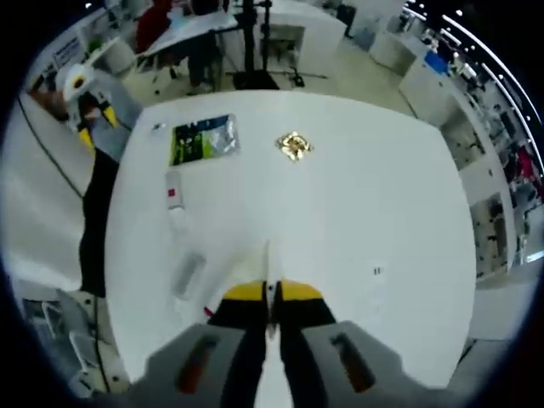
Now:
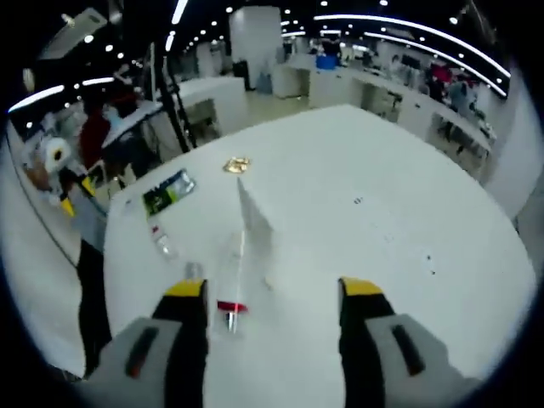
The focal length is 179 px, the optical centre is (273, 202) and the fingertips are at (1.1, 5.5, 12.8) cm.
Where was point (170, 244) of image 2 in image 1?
[182, 219]
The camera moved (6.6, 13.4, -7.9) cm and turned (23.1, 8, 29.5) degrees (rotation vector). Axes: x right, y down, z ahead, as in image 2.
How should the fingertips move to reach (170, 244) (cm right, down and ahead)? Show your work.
Same point in image 1: (182, 219)
Lens distortion: noticeable, but triangulation still works here
With the camera's turn undone = (182, 219) rotated by (-23.1, -8, -29.5) degrees = (174, 369)
Shift in y = 369 − 244 = 125 px
Pixels from centre = 369 − 202 = 167 px
Depth = (focal length × move down − pixels from centre × move ahead) / shift = (179 × 13.4 − 167 × (-7.9)) / 125 = (2398.6 − (-1319.3)) / 125 = 3717.9 / 125 = 29.7 cm
Right of the camera ≈ -19.8 cm
Down from the camera ≈ 8.2 cm
Offset = (right, down, depth) − fingertips = (-19.8, 8.2, 29.7) − (1.1, 5.5, 12.8) = (-20.9, 2.7, 16.9) cm
Between the fingers? no
